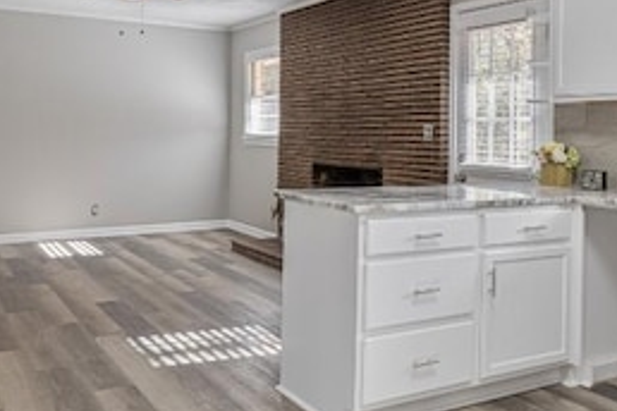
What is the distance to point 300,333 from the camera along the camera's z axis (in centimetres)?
328

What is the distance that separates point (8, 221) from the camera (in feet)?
24.3

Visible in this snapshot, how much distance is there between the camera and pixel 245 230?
817 cm

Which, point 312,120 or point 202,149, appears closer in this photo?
point 312,120

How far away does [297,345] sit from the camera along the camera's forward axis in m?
3.29

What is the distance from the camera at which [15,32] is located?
721cm

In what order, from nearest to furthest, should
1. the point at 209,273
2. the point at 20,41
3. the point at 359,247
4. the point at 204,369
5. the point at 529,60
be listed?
the point at 359,247 < the point at 204,369 < the point at 529,60 < the point at 209,273 < the point at 20,41

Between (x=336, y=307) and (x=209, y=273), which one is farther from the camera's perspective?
(x=209, y=273)

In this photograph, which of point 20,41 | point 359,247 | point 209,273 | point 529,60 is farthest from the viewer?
point 20,41

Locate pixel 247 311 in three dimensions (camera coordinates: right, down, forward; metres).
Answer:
(-0.40, 0.68, 4.79)

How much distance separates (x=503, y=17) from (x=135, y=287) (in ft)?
10.7

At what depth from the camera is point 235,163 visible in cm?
840

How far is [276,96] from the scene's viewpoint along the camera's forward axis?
300 inches

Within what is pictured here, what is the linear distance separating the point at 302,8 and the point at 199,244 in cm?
261

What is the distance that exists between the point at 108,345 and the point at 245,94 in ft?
15.1

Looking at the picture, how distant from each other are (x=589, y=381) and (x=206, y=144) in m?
5.76

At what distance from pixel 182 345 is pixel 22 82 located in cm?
445

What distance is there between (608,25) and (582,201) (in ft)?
3.02

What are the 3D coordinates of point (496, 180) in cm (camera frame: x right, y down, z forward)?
(126, -18, 477)

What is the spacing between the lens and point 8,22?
7.17m

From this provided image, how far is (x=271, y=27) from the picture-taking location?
24.6ft

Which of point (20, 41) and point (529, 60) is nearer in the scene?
point (529, 60)

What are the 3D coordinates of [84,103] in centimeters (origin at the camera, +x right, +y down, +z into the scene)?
(-240, -111, 765)
